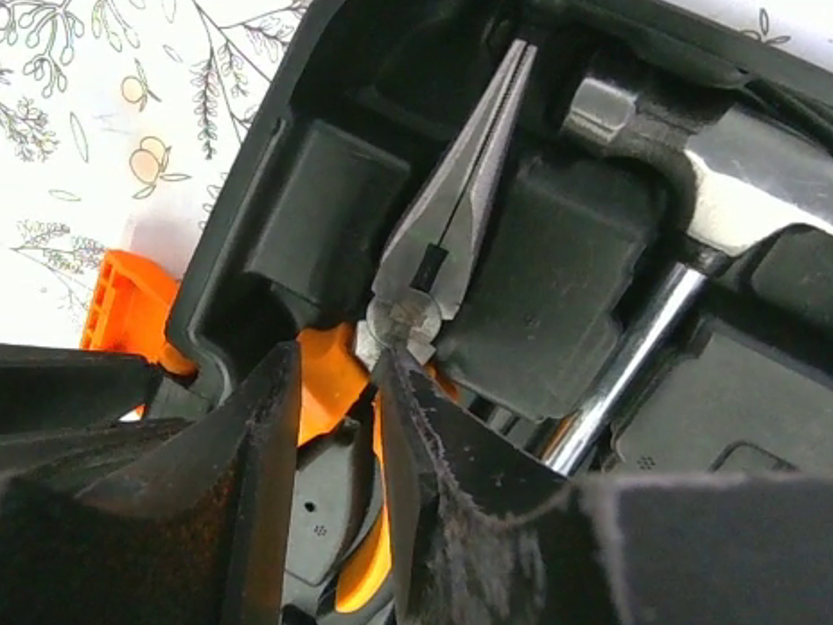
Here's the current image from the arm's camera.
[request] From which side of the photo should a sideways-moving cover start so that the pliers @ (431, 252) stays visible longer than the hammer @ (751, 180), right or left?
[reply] right
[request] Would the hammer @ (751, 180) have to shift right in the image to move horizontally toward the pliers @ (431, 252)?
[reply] no
